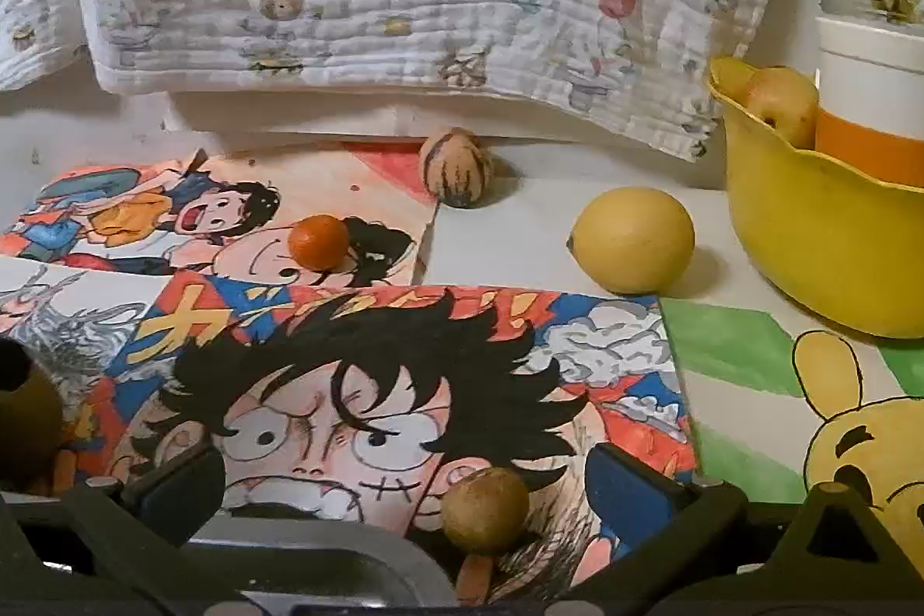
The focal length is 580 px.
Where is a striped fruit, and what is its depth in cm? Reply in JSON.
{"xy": [456, 164], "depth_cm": 36.0}
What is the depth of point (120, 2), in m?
0.32
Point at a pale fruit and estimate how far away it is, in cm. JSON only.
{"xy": [778, 106], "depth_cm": 25.4}
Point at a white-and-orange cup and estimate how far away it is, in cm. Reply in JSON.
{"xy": [884, 103], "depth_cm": 18.7}
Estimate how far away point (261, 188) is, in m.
0.42
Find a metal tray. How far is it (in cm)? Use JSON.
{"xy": [311, 554], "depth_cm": 16.4}
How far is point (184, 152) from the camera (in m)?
0.46
